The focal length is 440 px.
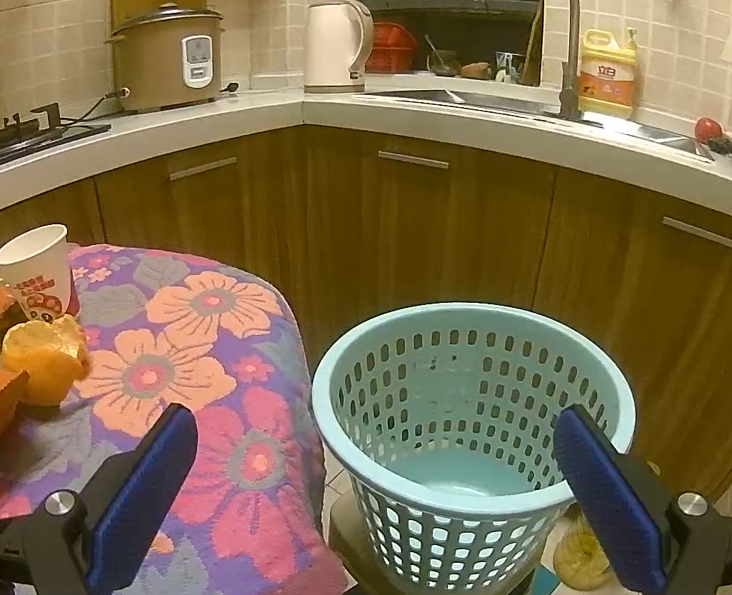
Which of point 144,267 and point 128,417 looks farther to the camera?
point 144,267

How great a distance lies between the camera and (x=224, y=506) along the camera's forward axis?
188 millimetres

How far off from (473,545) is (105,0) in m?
1.379

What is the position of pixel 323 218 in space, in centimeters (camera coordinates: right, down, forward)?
(-9.1, -17.0, 93.6)

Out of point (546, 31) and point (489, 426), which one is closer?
point (489, 426)

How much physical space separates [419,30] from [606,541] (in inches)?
58.19

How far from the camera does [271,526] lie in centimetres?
18.3

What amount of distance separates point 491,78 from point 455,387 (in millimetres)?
1021

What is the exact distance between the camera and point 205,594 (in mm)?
147

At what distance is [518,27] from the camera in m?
1.035

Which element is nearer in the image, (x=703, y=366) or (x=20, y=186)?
(x=20, y=186)

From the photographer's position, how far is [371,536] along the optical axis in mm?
370

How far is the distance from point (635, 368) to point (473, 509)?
558mm

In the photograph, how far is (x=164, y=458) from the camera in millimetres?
91

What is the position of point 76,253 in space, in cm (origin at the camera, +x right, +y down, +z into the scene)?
(-33.5, -4.9, 42.8)

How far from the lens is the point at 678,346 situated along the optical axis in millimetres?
574

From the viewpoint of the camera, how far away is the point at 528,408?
0.460m

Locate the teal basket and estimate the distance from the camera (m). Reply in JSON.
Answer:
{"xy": [471, 442], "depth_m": 0.518}
